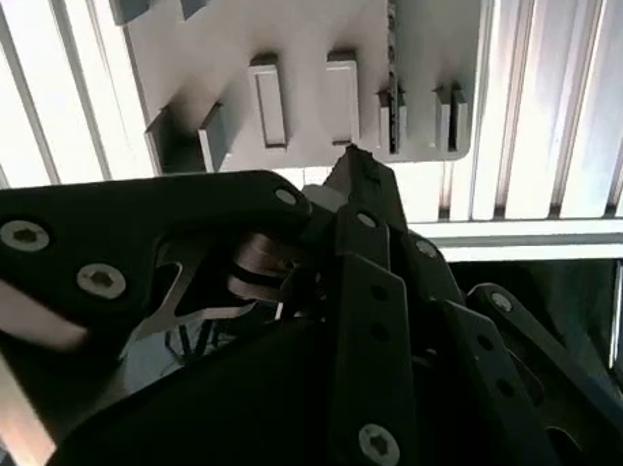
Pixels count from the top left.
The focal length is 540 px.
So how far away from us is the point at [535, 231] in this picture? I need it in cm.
About 39 cm.
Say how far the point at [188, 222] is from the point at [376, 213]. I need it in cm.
About 5 cm.
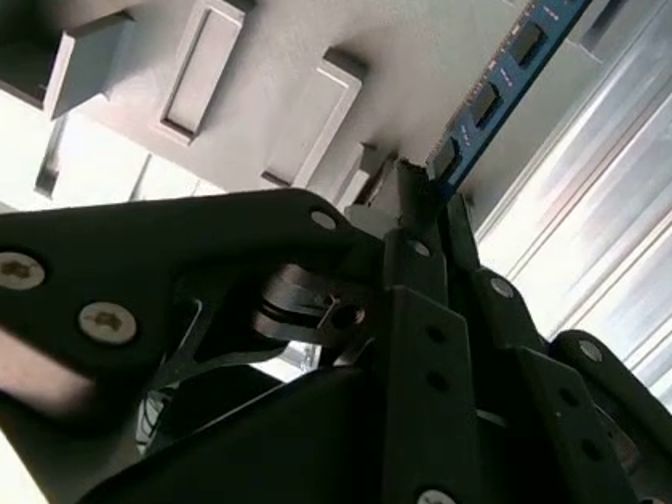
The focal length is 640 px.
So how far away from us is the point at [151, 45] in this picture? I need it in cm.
About 25 cm.
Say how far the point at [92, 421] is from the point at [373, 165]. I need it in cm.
About 18 cm.
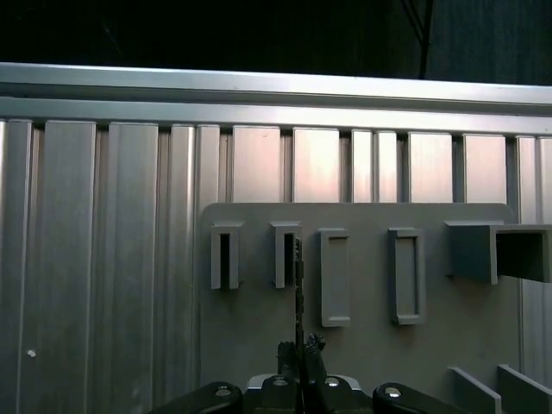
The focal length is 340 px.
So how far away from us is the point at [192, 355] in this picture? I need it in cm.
About 21 cm.
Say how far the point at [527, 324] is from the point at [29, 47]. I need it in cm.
About 132 cm.
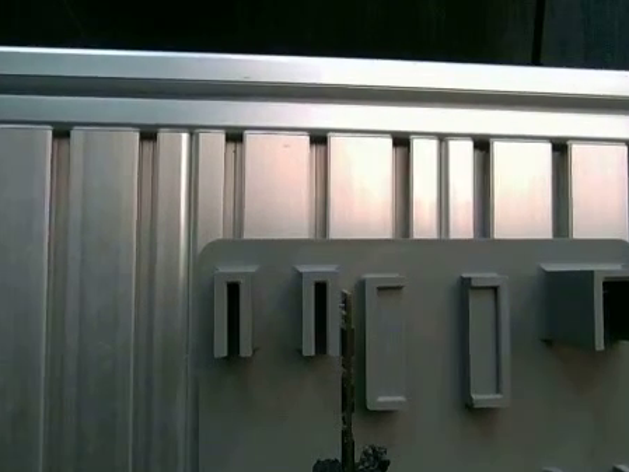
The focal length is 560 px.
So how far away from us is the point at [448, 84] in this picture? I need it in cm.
About 27 cm.
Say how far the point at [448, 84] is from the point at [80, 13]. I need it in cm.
About 102 cm.
